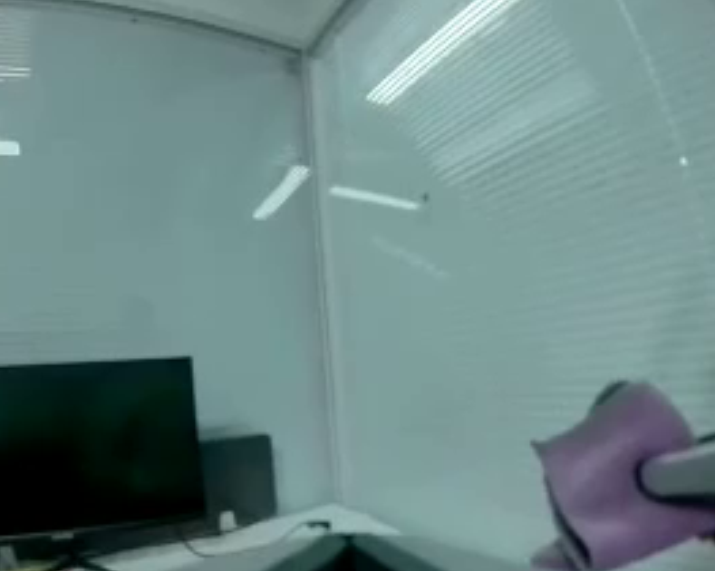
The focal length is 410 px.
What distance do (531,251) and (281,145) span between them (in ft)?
3.201

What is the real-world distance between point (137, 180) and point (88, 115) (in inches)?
10.47

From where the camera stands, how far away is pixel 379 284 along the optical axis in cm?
113.3

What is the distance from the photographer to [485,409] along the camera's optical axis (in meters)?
0.828

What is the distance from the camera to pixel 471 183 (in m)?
0.896

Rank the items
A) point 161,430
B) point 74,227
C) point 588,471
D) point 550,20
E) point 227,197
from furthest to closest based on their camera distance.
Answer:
point 227,197, point 74,227, point 161,430, point 550,20, point 588,471

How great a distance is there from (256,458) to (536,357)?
2.627 ft

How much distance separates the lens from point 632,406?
0.812 ft

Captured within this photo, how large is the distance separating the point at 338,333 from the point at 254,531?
64.7 centimetres

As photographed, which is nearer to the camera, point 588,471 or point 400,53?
point 588,471

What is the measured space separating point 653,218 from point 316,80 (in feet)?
4.121

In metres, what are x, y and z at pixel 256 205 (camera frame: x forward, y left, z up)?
(1.311, 0.324, 0.266)

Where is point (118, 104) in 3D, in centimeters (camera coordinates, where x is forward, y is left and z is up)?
(112.6, 73.0, 58.2)

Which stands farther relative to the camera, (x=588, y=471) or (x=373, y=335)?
(x=373, y=335)

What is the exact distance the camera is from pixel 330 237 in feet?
4.398

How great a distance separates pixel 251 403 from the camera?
1160 mm

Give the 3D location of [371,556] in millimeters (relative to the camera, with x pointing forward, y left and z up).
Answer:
(86, -4, -65)

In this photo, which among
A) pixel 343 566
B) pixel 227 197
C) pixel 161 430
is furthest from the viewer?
pixel 227 197

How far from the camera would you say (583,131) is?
69.4 cm

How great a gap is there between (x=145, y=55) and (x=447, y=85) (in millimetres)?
991

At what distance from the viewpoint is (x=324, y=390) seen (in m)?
1.298

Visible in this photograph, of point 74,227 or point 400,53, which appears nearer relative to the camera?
point 74,227

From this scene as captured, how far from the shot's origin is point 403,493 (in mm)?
993
